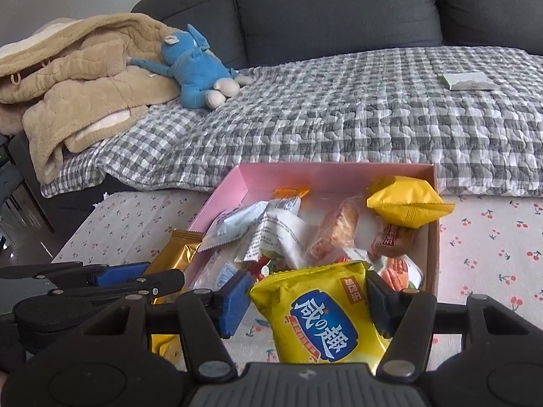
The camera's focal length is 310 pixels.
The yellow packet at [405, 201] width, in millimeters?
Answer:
43 millimeters.
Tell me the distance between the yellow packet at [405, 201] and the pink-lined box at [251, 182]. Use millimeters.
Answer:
231 millimeters.
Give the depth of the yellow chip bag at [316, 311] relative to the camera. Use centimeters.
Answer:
12 centimeters.
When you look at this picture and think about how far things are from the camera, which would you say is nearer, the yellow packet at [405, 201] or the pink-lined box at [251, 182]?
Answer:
The yellow packet.
